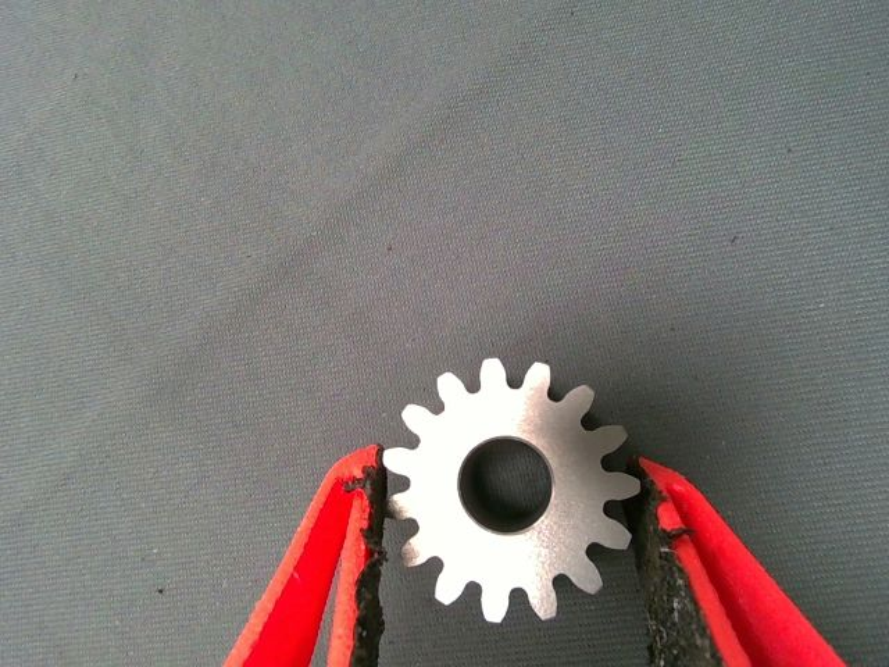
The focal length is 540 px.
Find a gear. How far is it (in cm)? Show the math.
Position in the image: (520, 559)
Edges: (480, 368), (546, 619)
Apparent size = sqrt((546 - 480)^2 + (619 - 368)^2) = 260 px
Actual size ≈ 4.2 cm
Depth = focal length * actual size / apparent size = 540 * 4.2 / 260 = 8.7 cm
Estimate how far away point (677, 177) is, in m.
0.114
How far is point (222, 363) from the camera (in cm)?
12.2
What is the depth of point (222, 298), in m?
0.125
